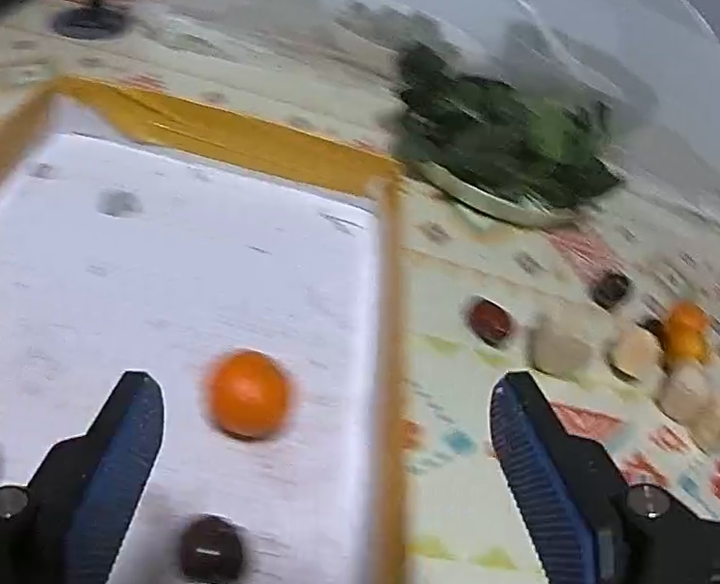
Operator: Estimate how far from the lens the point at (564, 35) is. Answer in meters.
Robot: 0.580 meters
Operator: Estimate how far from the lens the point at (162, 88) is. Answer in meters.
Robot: 0.425 meters
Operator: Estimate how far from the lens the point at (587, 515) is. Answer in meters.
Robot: 0.075 meters
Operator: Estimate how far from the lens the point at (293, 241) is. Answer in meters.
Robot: 0.339 meters
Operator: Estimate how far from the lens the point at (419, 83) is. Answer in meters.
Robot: 0.435 meters
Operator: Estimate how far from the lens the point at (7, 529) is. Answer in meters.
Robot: 0.068 meters
